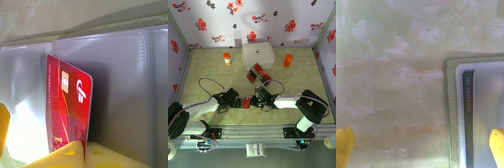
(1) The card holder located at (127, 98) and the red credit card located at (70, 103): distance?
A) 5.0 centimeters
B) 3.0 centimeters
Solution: B)
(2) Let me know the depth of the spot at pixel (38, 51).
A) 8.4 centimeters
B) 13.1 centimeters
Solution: B)
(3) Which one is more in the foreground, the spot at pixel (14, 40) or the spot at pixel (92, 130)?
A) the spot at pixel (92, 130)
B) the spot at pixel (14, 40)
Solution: A)
